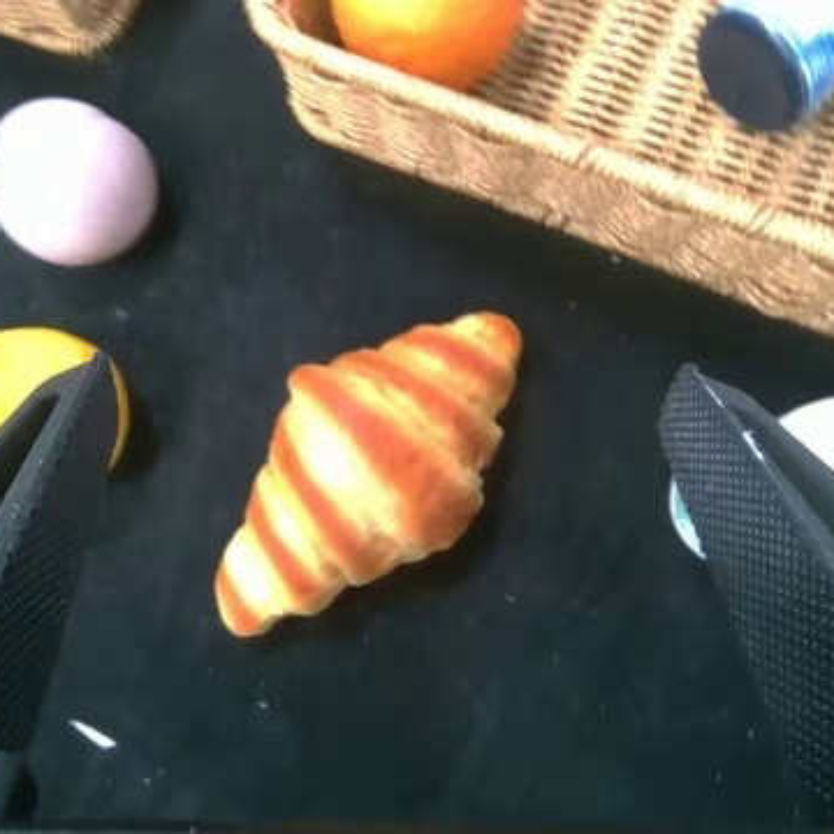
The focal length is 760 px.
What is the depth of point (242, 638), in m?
0.30
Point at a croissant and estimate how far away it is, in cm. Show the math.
Location: (367, 496)
Endpoints: (274, 440), (474, 514)
Size in pixels = sqrt((474 - 274)^2 + (514 - 440)^2) = 213 px
Real size ≈ 7.7 cm
Distance = focal length * real size / size in pixels = 760 * 7.7 / 213 = 27.5 cm
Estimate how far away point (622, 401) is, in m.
0.29
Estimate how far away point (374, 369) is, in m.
0.27
